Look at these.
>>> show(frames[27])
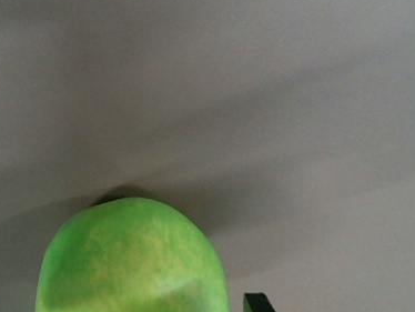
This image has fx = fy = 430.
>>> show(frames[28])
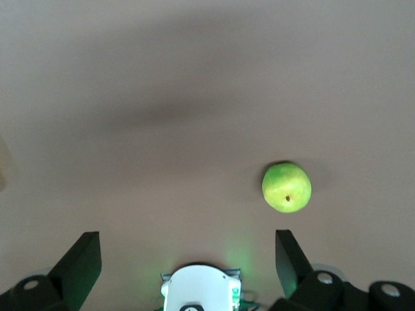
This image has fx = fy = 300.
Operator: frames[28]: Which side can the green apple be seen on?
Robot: right
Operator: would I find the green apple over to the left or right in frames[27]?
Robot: left
